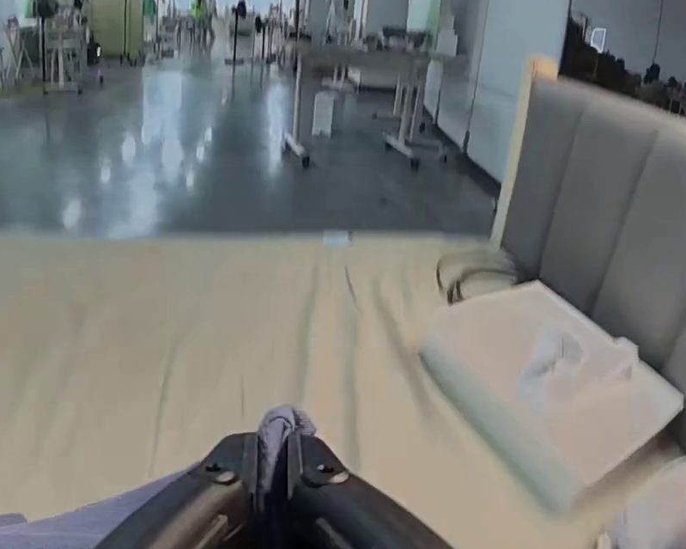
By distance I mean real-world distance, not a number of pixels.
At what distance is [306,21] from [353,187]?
452.1 cm

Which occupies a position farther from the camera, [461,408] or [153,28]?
[153,28]

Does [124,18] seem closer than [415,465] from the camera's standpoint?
No

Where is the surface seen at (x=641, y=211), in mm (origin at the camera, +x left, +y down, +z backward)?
(-406, -76, -586)

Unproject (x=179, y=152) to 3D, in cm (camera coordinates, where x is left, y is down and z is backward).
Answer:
(105.4, -79.4, -299.2)

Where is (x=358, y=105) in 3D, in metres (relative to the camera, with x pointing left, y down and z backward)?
(-0.190, -1.748, -4.894)

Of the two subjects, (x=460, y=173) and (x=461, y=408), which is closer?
(x=461, y=408)

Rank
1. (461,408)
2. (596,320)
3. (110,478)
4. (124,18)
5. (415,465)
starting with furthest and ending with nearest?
(124,18) > (596,320) > (461,408) > (415,465) > (110,478)

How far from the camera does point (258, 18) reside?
5885 millimetres

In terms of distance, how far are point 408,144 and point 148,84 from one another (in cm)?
323.3

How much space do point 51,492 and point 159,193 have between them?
2.196 meters

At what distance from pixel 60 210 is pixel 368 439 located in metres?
2.154

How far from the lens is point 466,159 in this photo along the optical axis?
349.5cm

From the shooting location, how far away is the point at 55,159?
106.73 inches

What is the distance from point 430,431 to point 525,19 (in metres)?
2.770

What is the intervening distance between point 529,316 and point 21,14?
7414 millimetres

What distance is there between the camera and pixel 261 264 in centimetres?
80.7

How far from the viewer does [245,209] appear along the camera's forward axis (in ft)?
7.483

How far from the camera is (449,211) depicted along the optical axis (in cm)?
256.5

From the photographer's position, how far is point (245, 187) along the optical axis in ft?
8.372

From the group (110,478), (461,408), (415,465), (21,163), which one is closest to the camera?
(110,478)

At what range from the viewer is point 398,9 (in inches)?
205.56

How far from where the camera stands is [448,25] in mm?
3374
